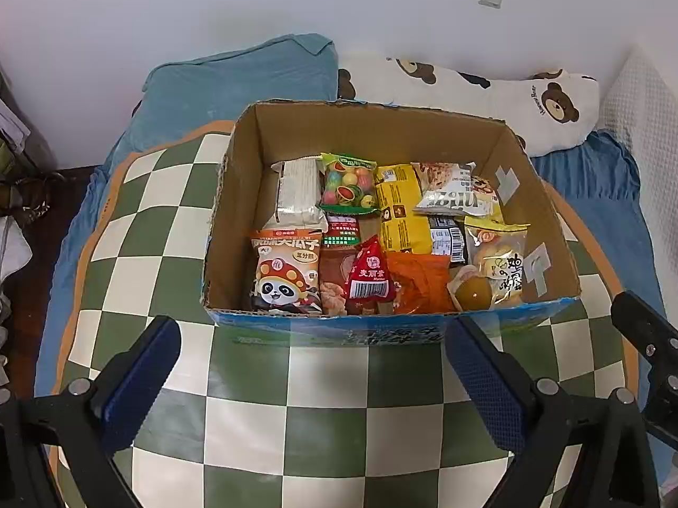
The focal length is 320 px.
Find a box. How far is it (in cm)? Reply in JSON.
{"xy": [541, 203], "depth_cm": 30.1}
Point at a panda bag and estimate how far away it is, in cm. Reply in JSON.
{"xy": [285, 269], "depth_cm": 32.8}
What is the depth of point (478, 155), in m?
0.410
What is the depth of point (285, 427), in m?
0.269
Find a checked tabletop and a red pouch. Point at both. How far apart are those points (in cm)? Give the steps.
Checked tabletop: pixel (320, 419), depth ≈ 27.5 cm
Red pouch: pixel (370, 274), depth ≈ 30.1 cm
Difference in the image plane ≈ 15.0 cm
Depth difference = 30.1 - 27.5 = 2.6 cm
Total distance = √(difference in the image plane² + depth difference²) = √(15.0² + 2.6²) = 15.2 cm
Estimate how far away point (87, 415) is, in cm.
5.5
